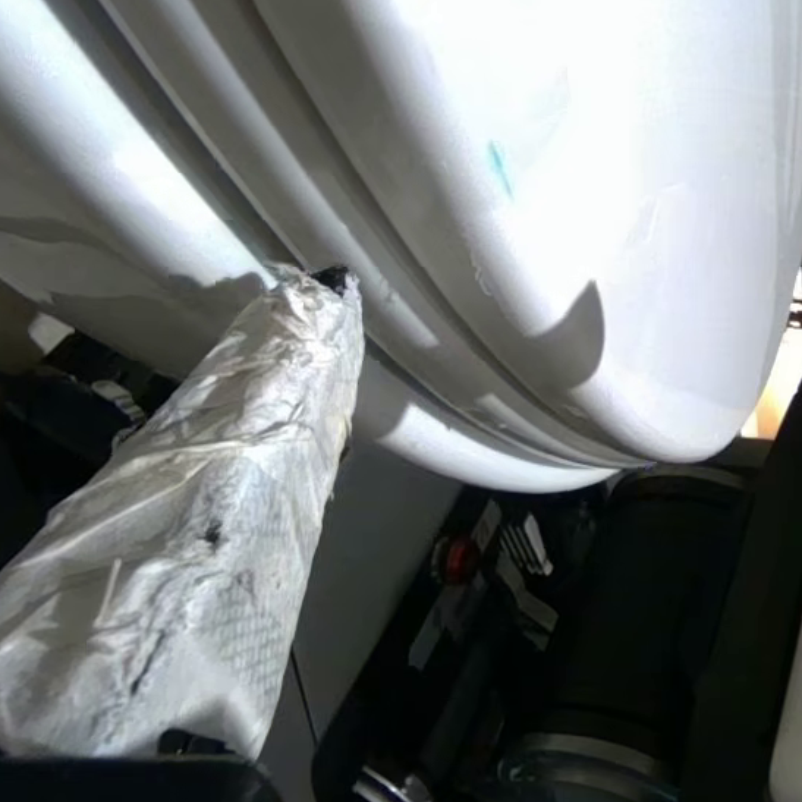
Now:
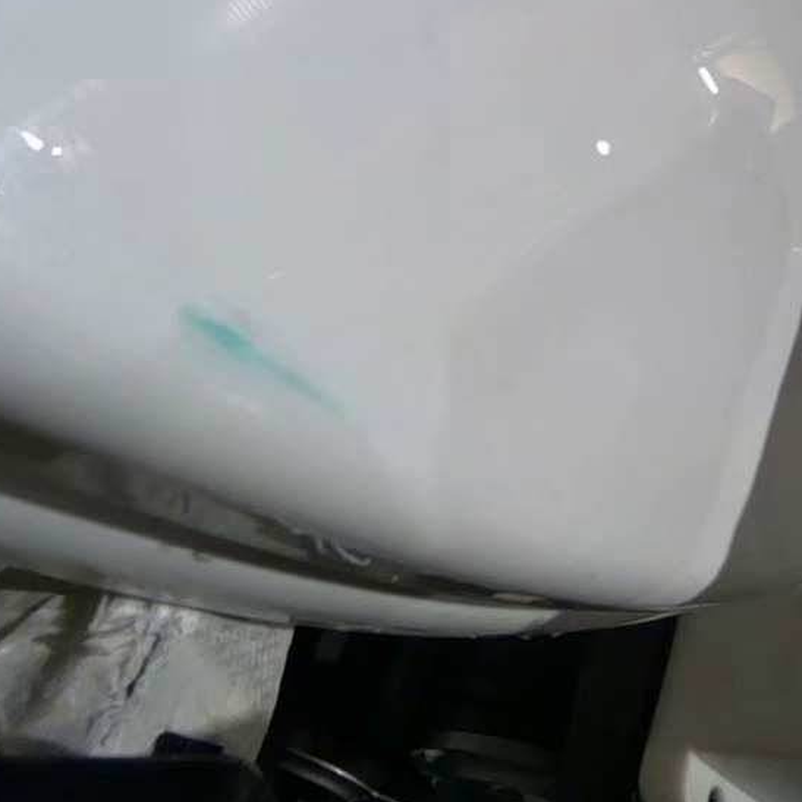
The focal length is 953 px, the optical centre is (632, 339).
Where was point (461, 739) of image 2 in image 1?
[561, 741]
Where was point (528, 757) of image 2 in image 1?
[629, 763]
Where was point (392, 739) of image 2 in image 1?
[448, 762]
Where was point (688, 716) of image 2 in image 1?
out of view
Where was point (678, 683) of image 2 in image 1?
out of view
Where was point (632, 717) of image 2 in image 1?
[757, 716]
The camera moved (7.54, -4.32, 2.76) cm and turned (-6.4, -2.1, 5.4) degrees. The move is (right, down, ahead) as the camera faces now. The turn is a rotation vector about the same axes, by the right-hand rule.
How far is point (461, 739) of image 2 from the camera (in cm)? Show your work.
Match in image 1: (561, 741)
Lens distortion: small
Corrected for the turn = (561, 741) rotated by (6.4, 2.1, -5.4) degrees = (630, 623)
Disparity in x = 630 − 461 = 169 px
Pixels from centre = 630 − 632 = -2 px
Depth = (focal length × move right − pixels from centre × move ahead) ÷ disparity = (953 × 7.54 − (-2) × 2.76) ÷ 169 = (7185.62 − (-5.52)) ÷ 169 = 7191.14 ÷ 169 = 42.6 cm
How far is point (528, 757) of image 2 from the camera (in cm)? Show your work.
Match in image 1: (629, 763)
Lens distortion: small
Corrected for the turn = (629, 763) rotated by (6.4, 2.1, -5.4) degrees = (697, 638)
Disparity in x = 697 − 528 = 169 px
Pixels from centre = 697 − 632 = 65 px
Depth = (focal length × move right − pixels from centre × move ahead) ÷ disparity = (953 × 7.54 − 65 × 2.76) ÷ 169 = (7185.62 − 179.4) ÷ 169 = 7006.22 ÷ 169 = 41.5 cm
